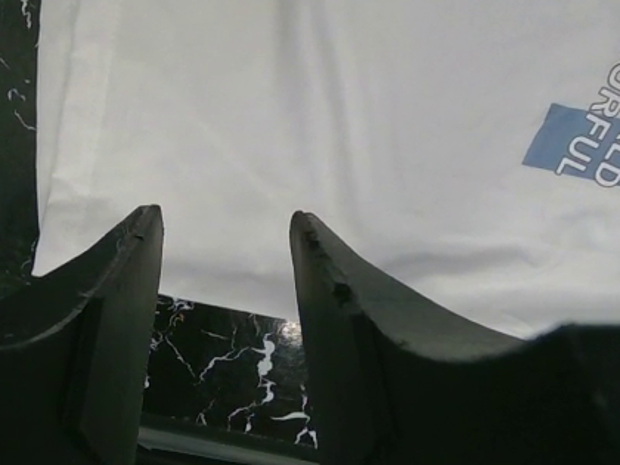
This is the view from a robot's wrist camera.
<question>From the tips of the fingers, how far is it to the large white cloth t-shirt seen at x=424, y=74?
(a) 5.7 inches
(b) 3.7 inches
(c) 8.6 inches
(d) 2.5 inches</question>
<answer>a</answer>
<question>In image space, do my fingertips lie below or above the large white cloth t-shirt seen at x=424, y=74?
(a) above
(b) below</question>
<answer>b</answer>
